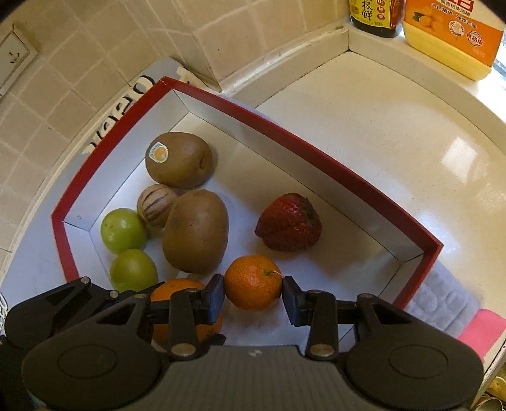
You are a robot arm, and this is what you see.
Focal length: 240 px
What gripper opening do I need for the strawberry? 1.8 inches, roughly.
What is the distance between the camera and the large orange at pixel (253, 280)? The depth is 4.7 inches.
